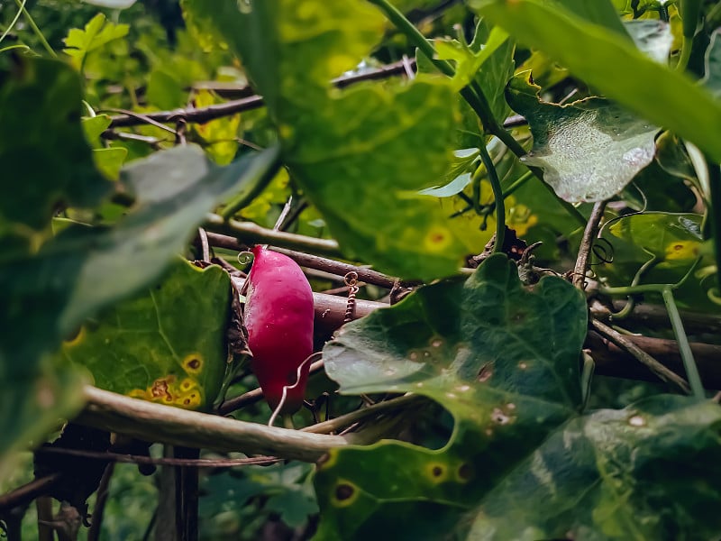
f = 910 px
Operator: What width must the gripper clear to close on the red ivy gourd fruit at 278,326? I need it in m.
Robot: About 0.019 meters.
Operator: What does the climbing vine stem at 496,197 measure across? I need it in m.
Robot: About 0.003 meters.
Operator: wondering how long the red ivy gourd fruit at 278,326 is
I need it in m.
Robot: About 0.047 meters.
